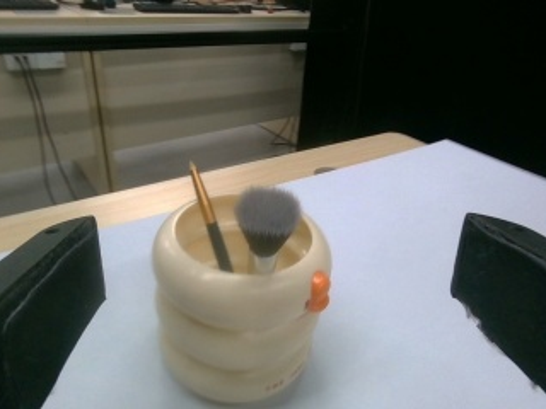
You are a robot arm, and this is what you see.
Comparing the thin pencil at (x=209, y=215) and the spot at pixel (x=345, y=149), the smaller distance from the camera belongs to the thin pencil at (x=209, y=215).
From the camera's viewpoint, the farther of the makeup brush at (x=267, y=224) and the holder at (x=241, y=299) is the holder.
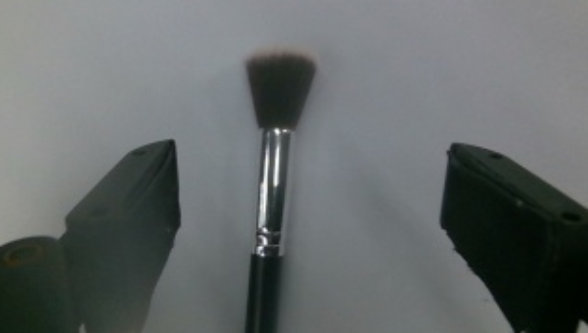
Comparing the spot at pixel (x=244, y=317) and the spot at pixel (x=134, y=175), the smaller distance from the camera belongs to the spot at pixel (x=134, y=175).
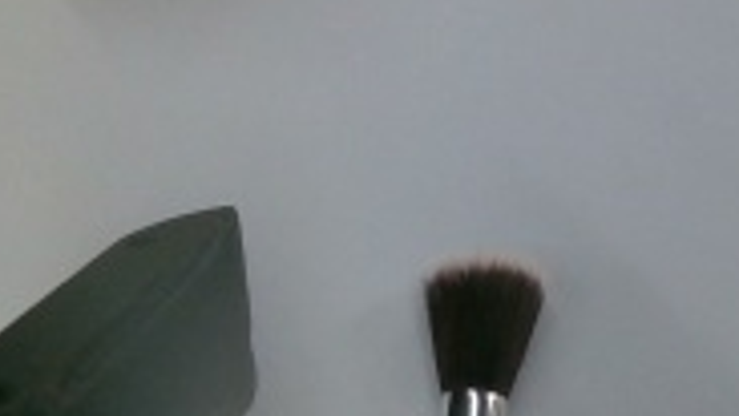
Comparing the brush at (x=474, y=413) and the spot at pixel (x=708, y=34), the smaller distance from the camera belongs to the brush at (x=474, y=413).
